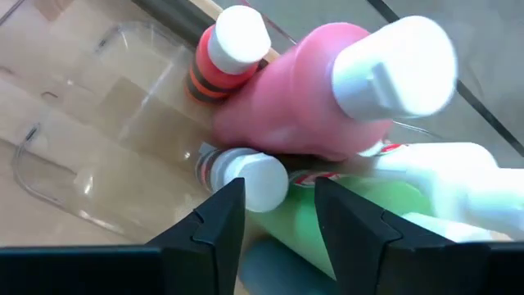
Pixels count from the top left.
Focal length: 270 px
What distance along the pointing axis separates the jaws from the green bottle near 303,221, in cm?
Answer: About 1.0 cm.
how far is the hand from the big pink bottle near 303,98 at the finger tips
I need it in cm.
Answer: About 3.9 cm.
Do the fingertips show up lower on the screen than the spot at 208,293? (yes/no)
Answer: No.
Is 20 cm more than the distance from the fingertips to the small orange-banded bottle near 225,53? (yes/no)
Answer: Yes.
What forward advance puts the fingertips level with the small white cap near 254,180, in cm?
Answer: About 1.3 cm.
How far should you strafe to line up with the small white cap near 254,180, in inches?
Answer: Left by 0.5 in.
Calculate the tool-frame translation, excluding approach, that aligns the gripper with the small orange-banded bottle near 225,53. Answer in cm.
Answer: Left by 2.7 cm; up by 5.2 cm.
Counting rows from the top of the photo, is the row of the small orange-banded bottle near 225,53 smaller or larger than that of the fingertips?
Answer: Smaller.
